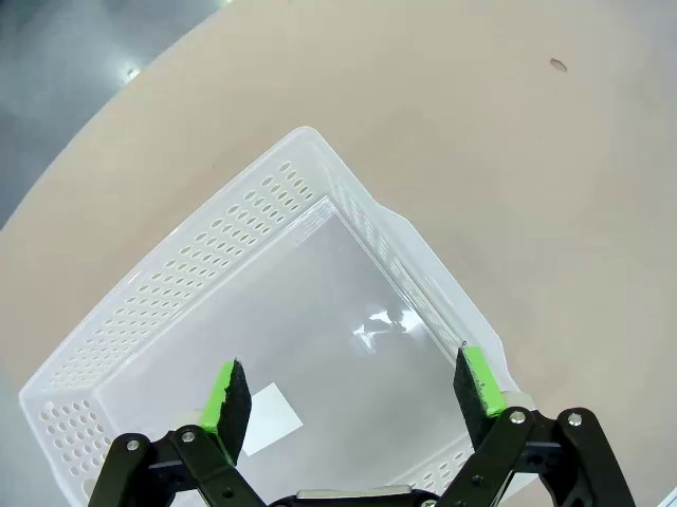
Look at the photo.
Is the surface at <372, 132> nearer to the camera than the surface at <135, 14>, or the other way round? The surface at <372, 132>
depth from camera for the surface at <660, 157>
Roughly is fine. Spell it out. Nine inches
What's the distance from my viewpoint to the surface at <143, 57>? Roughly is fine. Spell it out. Fifty-three inches
